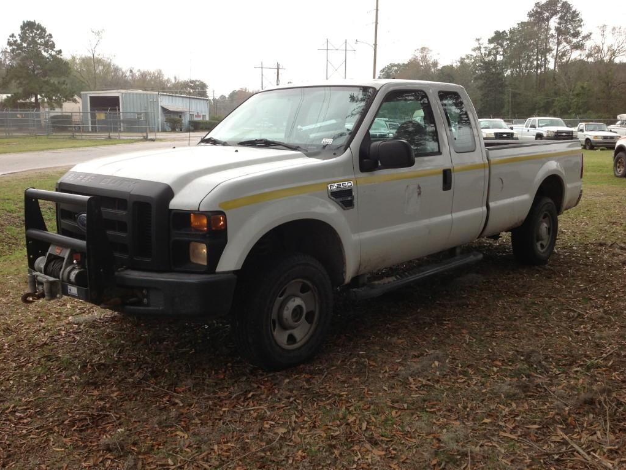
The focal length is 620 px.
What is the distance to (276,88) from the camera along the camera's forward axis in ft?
18.5

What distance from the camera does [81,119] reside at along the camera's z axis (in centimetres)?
4016

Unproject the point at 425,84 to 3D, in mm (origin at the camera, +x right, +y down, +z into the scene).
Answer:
(985, -1321, 5477)

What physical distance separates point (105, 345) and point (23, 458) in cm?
156

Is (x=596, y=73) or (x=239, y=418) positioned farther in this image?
(x=596, y=73)

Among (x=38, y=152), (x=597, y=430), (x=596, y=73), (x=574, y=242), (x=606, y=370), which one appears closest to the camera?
(x=597, y=430)

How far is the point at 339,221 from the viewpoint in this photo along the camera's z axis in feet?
14.5

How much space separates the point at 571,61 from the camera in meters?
69.9

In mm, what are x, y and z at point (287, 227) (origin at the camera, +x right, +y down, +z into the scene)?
(-177, -50, 4391)

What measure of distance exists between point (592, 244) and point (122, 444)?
6863mm

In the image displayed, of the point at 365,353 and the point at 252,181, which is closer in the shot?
the point at 252,181

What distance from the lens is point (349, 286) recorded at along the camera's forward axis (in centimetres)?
524

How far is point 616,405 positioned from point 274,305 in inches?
86.8

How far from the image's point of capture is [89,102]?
5584 cm

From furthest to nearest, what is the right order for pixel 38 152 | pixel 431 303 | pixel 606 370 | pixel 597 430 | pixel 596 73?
pixel 596 73 → pixel 38 152 → pixel 431 303 → pixel 606 370 → pixel 597 430

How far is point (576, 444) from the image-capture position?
3.37 m

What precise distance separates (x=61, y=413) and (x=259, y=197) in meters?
1.76

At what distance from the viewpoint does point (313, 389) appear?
4.02 meters

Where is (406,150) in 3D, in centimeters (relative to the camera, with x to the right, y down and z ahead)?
(69, -62, 457)

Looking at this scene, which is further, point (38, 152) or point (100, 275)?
point (38, 152)

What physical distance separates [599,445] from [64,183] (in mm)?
3761

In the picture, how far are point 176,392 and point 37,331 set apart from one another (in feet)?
5.69

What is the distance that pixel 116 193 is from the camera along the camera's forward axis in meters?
3.92
